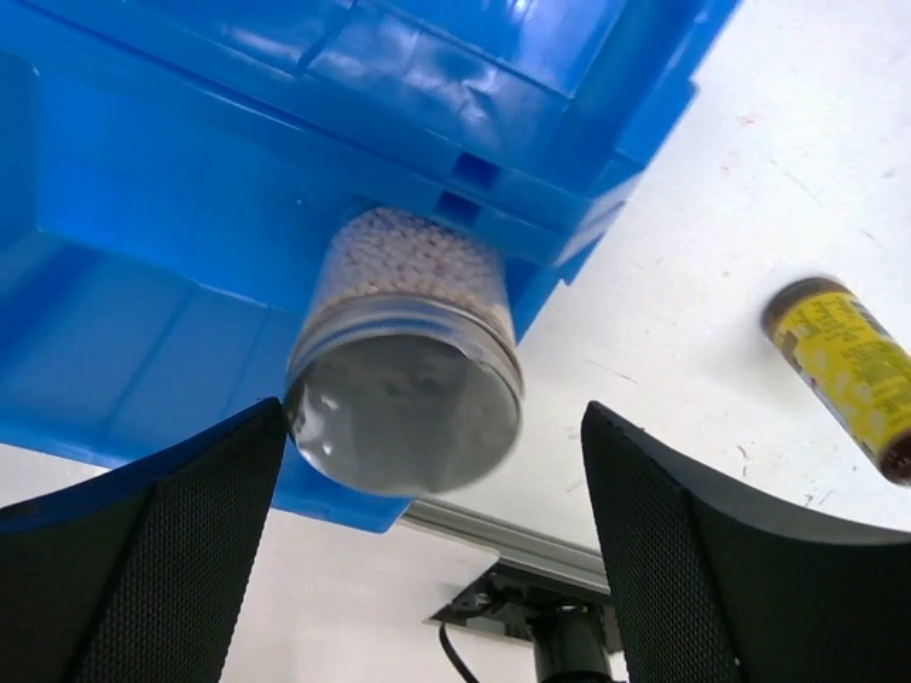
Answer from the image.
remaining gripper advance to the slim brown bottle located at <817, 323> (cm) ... 9.9
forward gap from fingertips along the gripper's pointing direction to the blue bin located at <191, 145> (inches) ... 5.5
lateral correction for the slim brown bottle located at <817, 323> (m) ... right: 0.181
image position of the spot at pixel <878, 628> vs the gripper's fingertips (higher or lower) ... lower
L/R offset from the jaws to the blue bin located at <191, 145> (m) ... left: 0.110
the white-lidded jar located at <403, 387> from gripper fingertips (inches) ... 0.8
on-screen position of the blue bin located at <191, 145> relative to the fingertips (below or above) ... above
